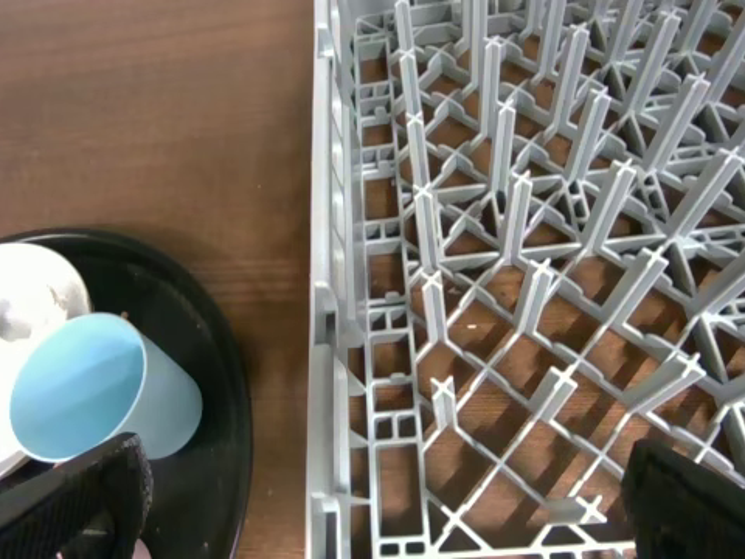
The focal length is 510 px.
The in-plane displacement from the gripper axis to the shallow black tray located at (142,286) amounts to 18.5 cm left and 9.3 cm down.
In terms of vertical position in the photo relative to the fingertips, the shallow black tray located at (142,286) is further up.
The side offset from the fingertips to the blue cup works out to 17.3 cm left.
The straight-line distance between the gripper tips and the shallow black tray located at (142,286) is 34.0 cm.
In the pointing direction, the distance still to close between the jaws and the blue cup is 17.8 cm.
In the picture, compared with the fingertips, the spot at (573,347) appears higher.
